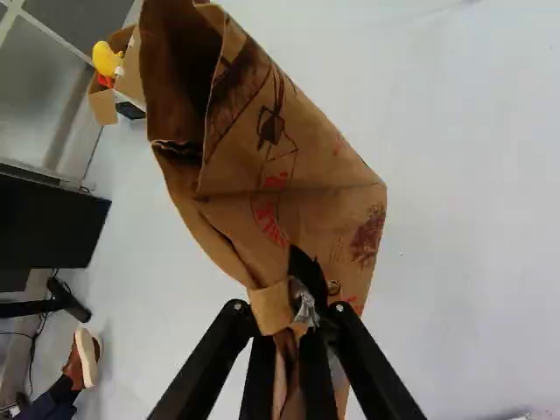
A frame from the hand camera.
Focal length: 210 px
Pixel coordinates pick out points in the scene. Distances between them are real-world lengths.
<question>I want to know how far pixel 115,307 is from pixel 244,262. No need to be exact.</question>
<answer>1633 millimetres</answer>
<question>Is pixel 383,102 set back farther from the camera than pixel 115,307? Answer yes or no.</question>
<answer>no</answer>
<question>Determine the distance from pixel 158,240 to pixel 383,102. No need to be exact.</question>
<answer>1402 millimetres</answer>
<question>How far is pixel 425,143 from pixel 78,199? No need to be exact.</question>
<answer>1973 millimetres</answer>
